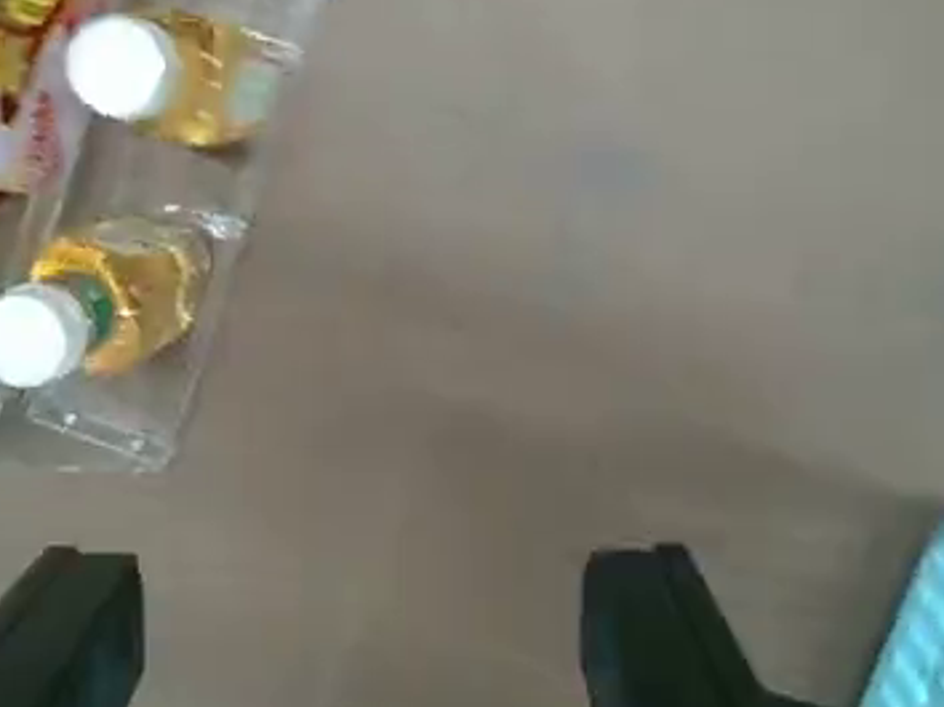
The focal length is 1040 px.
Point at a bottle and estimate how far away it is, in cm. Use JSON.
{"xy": [110, 300], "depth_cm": 45.8}
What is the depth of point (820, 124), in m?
0.540
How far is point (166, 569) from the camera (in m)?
0.592
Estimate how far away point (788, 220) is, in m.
0.547
